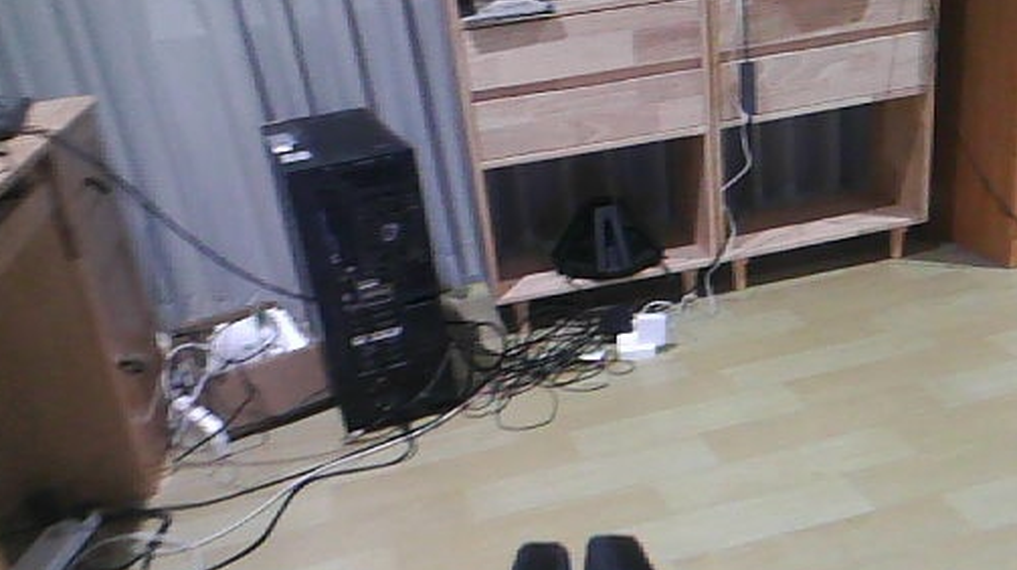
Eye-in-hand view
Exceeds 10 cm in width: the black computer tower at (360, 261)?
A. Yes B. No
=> A. Yes
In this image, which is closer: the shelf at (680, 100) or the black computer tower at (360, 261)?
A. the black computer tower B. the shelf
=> A. the black computer tower
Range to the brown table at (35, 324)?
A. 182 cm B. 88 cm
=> A. 182 cm
